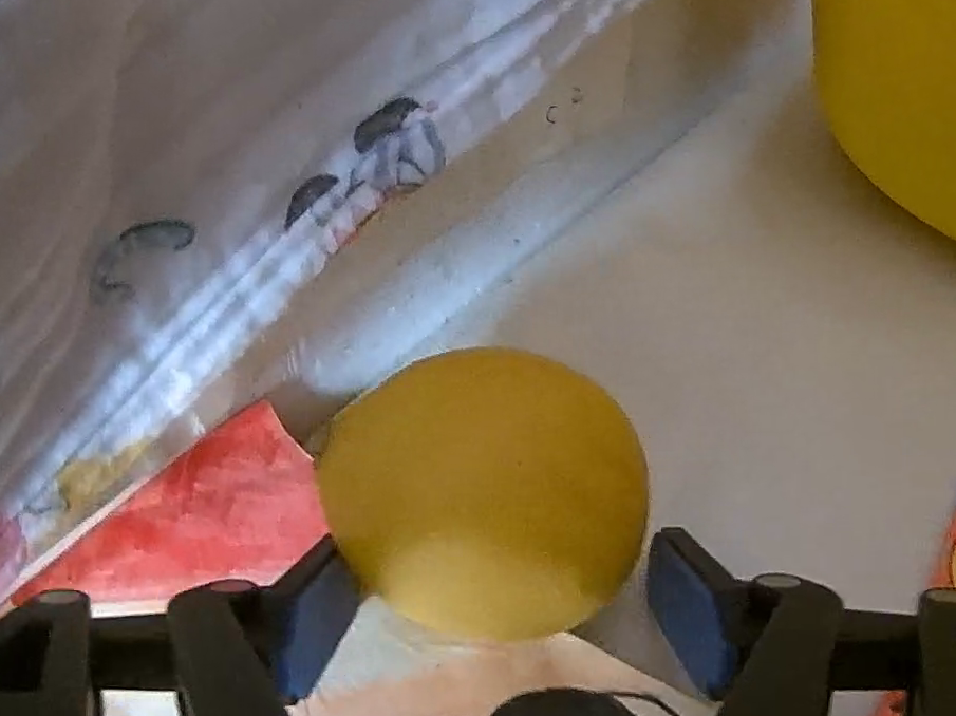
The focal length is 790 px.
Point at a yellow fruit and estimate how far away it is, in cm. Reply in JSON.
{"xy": [487, 483], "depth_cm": 12.0}
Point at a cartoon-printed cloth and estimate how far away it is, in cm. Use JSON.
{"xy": [64, 15], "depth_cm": 7.3}
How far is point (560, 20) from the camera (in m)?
0.158
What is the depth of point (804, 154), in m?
0.275
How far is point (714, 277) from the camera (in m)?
0.228
